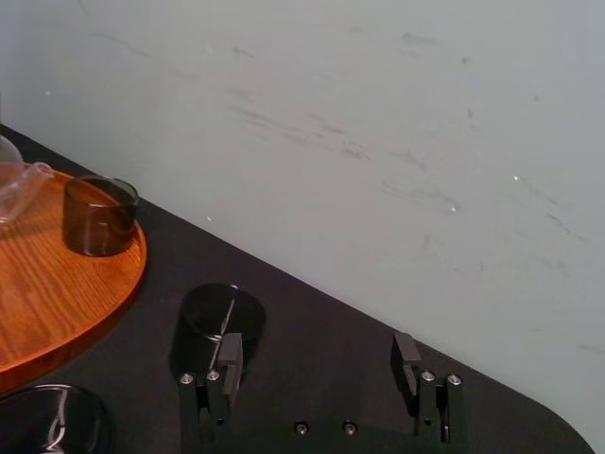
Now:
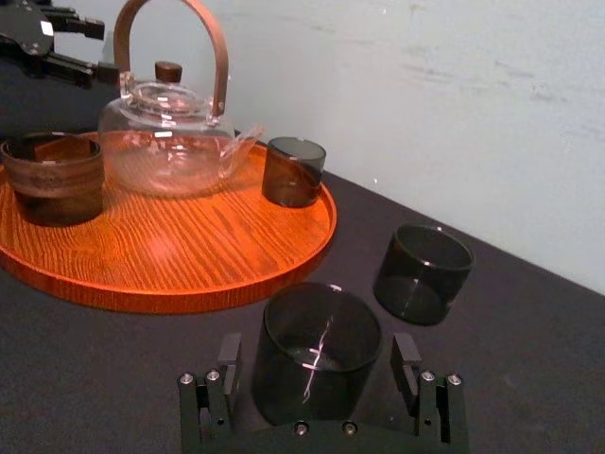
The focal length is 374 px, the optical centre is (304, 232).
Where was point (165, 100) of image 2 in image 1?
out of view
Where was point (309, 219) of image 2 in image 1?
[114, 271]
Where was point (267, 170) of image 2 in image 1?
[66, 214]
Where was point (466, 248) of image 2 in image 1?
[263, 310]
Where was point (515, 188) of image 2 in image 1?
[334, 235]
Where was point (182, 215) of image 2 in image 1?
out of view
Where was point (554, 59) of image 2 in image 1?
[359, 120]
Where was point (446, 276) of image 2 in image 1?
hidden
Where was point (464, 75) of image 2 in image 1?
[285, 123]
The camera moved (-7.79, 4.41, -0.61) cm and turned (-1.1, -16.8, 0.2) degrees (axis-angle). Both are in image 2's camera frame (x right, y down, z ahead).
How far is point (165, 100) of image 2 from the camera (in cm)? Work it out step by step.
Match in image 1: out of view, so can't triangulate
Estimated depth ≈ 36.1 cm
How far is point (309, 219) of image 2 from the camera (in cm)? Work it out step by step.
Match in image 1: (114, 271)
Lens distortion: small
Corrected for the turn = (114, 271) rotated by (1.1, 16.8, -0.2) degrees = (237, 261)
Shift in x = 237 - 309 = -72 px
Pixels from centre = 237 - 304 = -67 px
Depth = (focal length × move right - pixels from centre × move ahead) / shift = (374 × (-7.79) - (-67) × (-0.61)) / (-72) = (-2913.46 - 40.87) / (-72) = -2954.33 / (-72) = 41.0 cm
